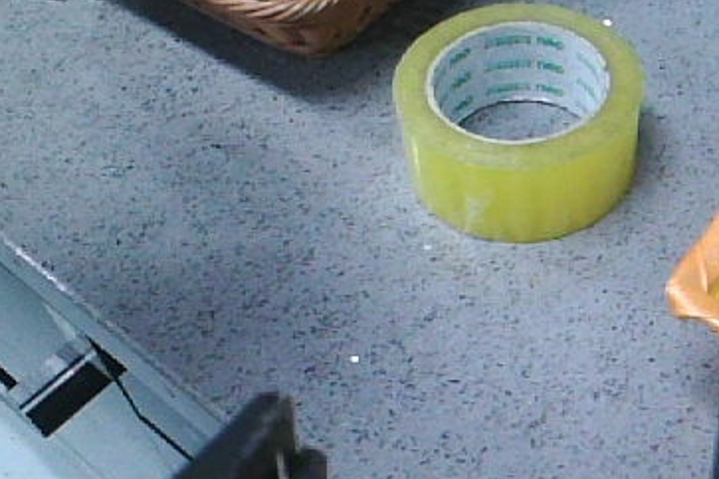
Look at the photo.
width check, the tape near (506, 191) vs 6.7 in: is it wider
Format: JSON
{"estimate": false}

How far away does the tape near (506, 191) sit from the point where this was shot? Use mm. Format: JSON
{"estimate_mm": 407}

